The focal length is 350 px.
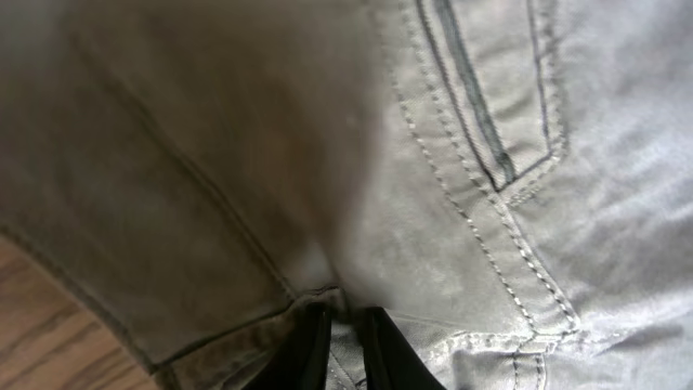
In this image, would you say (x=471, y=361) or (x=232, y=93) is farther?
(x=471, y=361)

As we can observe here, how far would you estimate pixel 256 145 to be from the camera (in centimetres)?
8.8

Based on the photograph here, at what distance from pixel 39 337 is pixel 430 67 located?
0.400ft

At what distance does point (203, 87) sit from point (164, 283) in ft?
0.174

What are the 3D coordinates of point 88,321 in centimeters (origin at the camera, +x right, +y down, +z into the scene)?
(-6.9, 3.3, 9.3)

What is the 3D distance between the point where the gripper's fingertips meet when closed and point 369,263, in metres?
0.017

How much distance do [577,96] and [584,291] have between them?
0.060 meters

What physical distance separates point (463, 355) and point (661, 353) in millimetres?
83

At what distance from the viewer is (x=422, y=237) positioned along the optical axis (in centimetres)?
9.8

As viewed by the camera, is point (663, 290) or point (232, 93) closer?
point (232, 93)

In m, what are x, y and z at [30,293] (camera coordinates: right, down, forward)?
(-0.080, 0.024, 0.087)

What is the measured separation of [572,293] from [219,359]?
109 mm

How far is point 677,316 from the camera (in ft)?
0.403

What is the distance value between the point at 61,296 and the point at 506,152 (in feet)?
0.405

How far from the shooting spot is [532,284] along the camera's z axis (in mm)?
106

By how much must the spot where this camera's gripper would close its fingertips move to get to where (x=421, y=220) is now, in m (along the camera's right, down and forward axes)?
(0.021, -0.027, 0.002)

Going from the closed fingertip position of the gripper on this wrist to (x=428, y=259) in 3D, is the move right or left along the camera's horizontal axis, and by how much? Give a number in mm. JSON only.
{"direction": "right", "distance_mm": 23}

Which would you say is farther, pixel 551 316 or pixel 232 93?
pixel 551 316

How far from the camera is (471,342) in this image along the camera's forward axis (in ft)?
0.372

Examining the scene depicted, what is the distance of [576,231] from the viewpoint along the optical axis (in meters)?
0.103

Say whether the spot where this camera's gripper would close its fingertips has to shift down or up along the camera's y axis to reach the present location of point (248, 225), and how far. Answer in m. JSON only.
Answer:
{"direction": "up", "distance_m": 0.026}

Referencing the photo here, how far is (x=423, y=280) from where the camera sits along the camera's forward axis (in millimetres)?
101

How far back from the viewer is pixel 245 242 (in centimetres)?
9.4

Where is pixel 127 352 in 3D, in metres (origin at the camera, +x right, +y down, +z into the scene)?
(-0.062, 0.043, 0.097)

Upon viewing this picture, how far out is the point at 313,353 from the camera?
0.069 m
